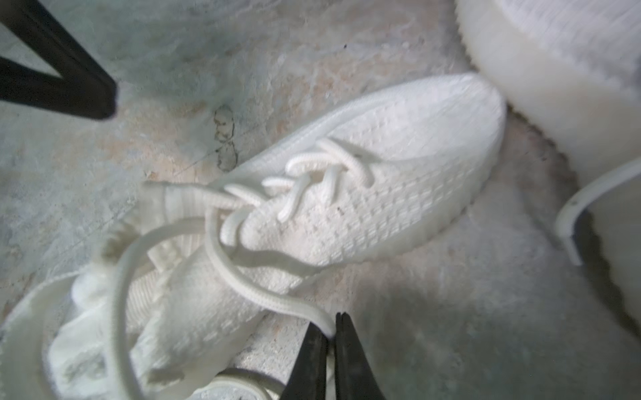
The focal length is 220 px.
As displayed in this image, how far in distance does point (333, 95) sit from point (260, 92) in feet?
0.20

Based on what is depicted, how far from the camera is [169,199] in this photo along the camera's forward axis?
8.9cm

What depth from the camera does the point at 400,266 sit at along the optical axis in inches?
4.84

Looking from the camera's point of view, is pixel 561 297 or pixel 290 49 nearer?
pixel 561 297

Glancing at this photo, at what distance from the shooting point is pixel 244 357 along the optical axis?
0.397 feet

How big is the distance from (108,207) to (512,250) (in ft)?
0.87

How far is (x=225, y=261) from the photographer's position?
8.4 centimetres

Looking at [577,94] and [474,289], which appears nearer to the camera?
[577,94]

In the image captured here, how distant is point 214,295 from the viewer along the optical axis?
0.08 metres

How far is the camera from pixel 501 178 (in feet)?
0.42

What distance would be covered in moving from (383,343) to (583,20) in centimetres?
15.1

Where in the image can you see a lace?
[271,297]

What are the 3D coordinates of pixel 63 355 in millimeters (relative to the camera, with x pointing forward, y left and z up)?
(79, 92, -52)

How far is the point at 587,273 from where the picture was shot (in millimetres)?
109

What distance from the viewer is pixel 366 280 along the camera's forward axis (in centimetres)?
12.4

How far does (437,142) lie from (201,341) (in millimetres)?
128

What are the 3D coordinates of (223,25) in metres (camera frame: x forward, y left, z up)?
(0.219, 0.101, 0.156)
